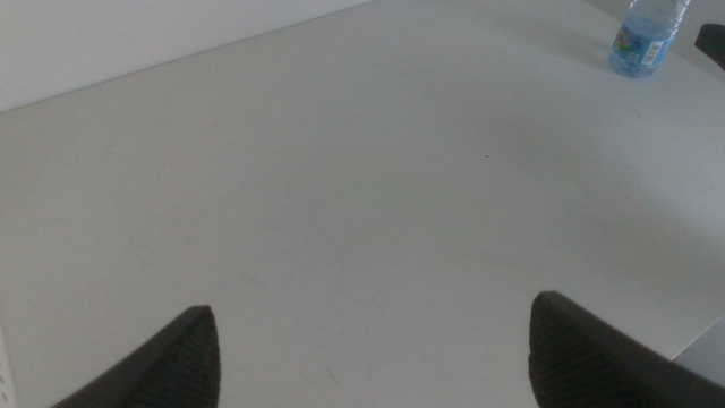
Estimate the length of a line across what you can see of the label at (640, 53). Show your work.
Physical span ≈ 3.5 cm
Edge pixels: (638, 63), (644, 36)
Span in pixels = √((644 − 638)² + (63 − 36)²) = 28 px
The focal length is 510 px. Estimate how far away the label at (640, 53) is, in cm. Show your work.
Distance from the camera = focal length × physical span / span in pixels = 510 × 3.5 / 28 = 63.8 cm
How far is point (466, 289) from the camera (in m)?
0.458
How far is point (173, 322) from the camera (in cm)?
10.6
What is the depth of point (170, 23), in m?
0.626
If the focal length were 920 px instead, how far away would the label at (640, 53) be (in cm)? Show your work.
Distance from the camera = focal length × physical span / span in pixels = 920 × 3.5 / 28 = 115.0 cm
